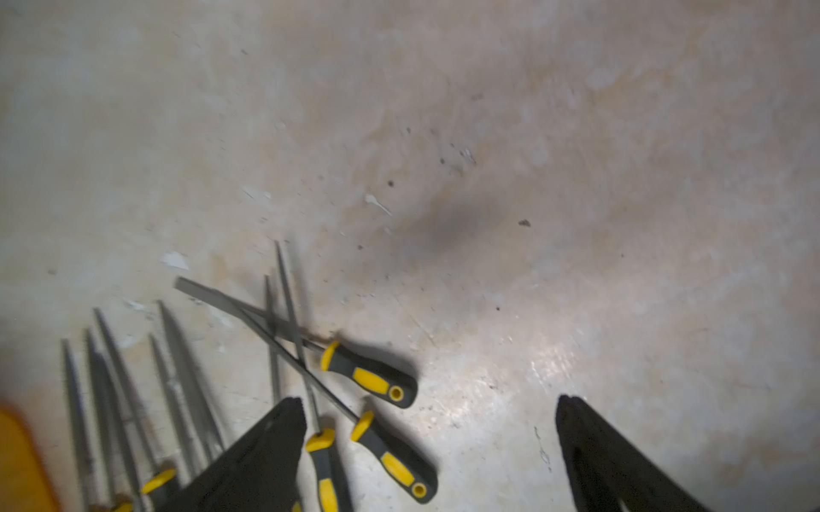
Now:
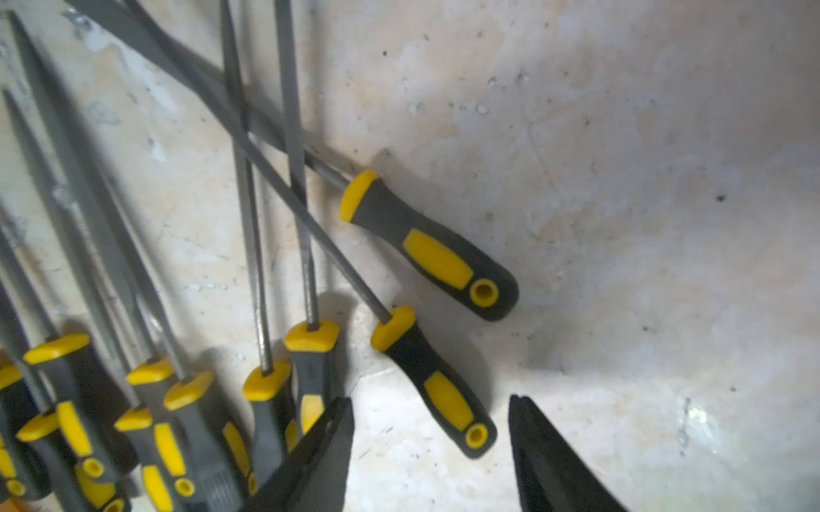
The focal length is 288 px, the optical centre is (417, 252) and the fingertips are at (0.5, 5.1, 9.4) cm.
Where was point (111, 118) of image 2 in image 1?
[199, 337]
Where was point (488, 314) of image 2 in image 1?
[402, 404]
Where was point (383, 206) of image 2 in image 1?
[338, 357]
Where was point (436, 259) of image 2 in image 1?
[369, 380]
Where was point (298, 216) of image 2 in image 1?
[303, 374]
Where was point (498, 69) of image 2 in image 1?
[376, 276]
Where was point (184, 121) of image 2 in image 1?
[235, 330]
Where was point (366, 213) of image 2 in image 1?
[335, 364]
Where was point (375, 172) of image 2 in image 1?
[337, 341]
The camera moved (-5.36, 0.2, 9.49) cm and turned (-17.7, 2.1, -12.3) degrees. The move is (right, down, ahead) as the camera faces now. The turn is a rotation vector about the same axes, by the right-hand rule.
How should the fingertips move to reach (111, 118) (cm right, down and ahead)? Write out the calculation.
Match in image 1: (199, 337)
Lens distortion: small, but non-square pixels can throw off triangulation
Estimated depth ≈ 9.5 cm
Right of the camera ≈ -10.2 cm
Down from the camera ≈ -4.1 cm
Offset = (right, down, depth) − fingertips = (-10.2, -4.1, 9.5) − (0.5, 5.1, 9.4) = (-10.7, -9.2, 0.1) cm
If I closed now, would that point be between the fingertips? no
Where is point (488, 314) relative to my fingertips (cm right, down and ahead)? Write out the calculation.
Match in image 1: (402, 404)
Lens distortion: small
Without the rotation = (402, 404) rotated by (17.7, -2.1, 12.3) degrees = (373, 298)
Disparity in x = 373 − 488 = -115 px
Pixels from centre = 373 − 417 = -44 px
Depth = (focal length × move right − pixels from centre × move ahead) ÷ disparity = (288 × (-5.36) − (-44) × 9.49) ÷ (-115) = (-1543.68 − (-417.56)) ÷ (-115) = -1126.12 ÷ (-115) = 9.8 cm
Right of the camera = (x − centre x) × depth ÷ focal length = (488 − 417) × 9.8 ÷ 288 = 2.4 cm
Down from the camera = (y − centre y) × depth ÷ focal length = (314 − 252) × 9.8 ÷ 288 = 2.1 cm
Offset = (right, down, depth) − fingertips = (2.4, 2.1, 9.8) − (0.5, 5.1, 9.4) = (1.9, -3.0, 0.4) cm
If I closed now, would that point be between the fingertips? no
